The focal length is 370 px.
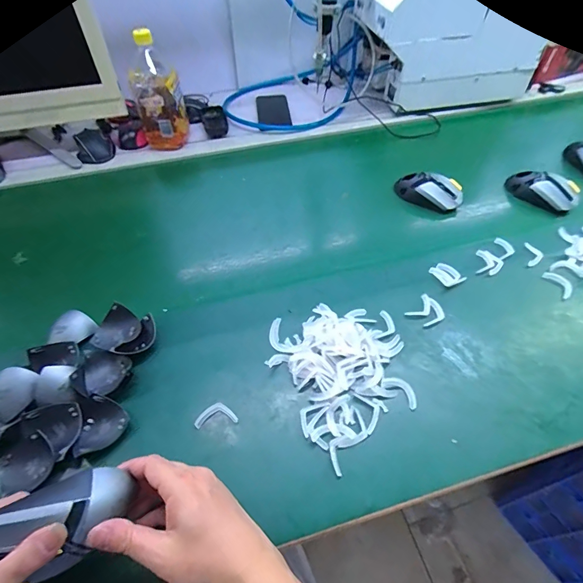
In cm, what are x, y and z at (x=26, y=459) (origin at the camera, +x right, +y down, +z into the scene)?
(-28.1, 17.8, 39.6)

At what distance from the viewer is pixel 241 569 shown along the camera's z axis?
28.7cm

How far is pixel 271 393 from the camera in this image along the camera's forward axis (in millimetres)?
438

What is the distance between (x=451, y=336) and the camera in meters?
0.484

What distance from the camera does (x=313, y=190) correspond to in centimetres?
80.4

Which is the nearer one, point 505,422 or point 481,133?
point 505,422

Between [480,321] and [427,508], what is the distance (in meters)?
0.686

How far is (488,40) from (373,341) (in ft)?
2.422

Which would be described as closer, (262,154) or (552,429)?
(552,429)

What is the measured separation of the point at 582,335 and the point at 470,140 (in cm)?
57.2

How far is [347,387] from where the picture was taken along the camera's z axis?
0.435 meters

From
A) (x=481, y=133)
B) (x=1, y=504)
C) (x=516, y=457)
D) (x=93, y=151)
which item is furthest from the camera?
(x=481, y=133)

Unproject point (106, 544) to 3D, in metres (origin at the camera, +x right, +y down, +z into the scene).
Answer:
(-0.147, 0.201, 0.297)

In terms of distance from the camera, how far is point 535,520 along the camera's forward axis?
0.840m

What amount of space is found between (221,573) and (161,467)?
0.322 ft

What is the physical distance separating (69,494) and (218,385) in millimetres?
177

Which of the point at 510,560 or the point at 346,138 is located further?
the point at 510,560

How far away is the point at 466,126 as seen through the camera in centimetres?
85.8

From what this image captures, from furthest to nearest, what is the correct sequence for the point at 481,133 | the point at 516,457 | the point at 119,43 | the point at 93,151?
1. the point at 481,133
2. the point at 93,151
3. the point at 119,43
4. the point at 516,457

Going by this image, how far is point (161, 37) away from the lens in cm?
70.7

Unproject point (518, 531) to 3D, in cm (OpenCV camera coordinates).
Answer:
(53.9, 57.1, 88.7)

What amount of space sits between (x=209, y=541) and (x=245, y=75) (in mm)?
1011

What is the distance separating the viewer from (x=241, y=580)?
284 millimetres
